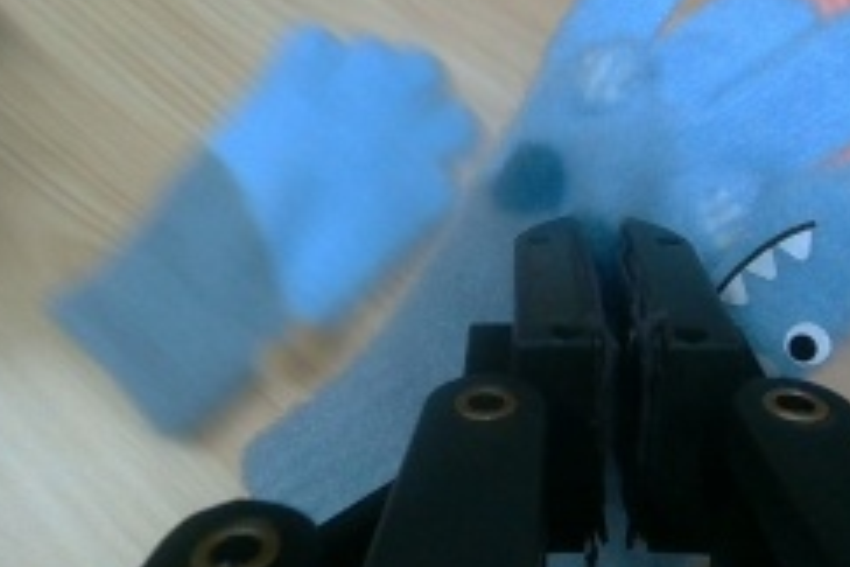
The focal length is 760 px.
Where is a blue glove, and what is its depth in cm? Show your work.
Position in the image: (313, 190)
Opposite edges: (133, 394), (427, 56)
Size in pixels = sqrt((427 - 133)^2 + (394 - 56)^2) = 448 px
Real size: about 13.3 cm
Depth = focal length * real size / size in pixels = 760 * 13.3 / 448 = 22.6 cm
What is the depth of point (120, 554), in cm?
19.2
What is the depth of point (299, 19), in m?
0.26
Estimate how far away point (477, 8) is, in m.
0.27
